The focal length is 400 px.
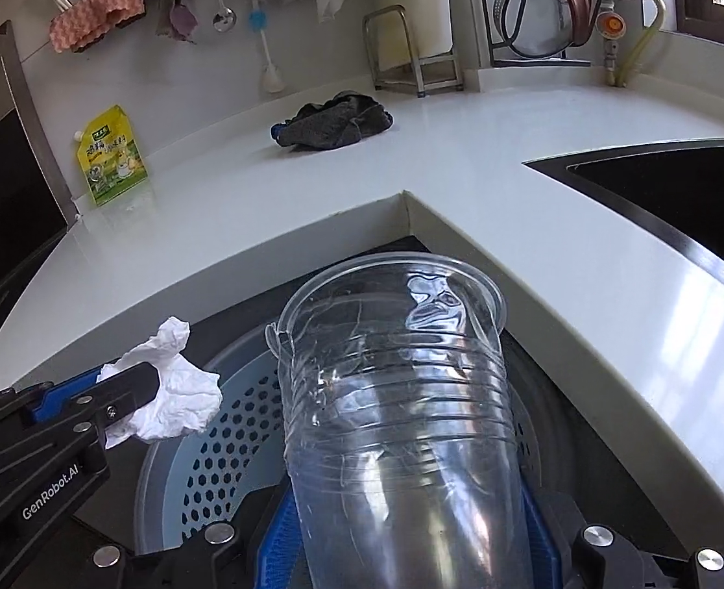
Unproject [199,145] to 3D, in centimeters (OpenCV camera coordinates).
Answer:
(-32.4, -30.4, 71.0)

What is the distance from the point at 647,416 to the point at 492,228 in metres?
0.131

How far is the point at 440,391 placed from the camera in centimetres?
8.8

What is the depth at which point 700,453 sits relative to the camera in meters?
0.082

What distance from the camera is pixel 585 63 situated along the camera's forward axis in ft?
1.663

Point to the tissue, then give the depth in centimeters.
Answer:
(173, 390), 16.8 centimeters

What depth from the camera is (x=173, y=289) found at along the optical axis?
25.4 centimetres

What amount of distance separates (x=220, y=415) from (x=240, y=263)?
117 millimetres

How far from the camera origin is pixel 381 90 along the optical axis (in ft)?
2.409

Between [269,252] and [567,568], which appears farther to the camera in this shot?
[269,252]

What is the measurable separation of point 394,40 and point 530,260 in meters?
0.601

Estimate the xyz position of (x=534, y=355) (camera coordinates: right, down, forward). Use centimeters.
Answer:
(8.1, 2.7, 17.2)

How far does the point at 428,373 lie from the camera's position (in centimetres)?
9.0

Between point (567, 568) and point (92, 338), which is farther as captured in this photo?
point (92, 338)

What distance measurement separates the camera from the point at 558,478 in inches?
5.85

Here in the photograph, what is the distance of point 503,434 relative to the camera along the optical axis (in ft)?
0.291

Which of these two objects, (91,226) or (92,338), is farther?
(91,226)

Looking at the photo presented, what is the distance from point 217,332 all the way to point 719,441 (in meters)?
0.305

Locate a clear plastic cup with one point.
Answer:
[407,442]
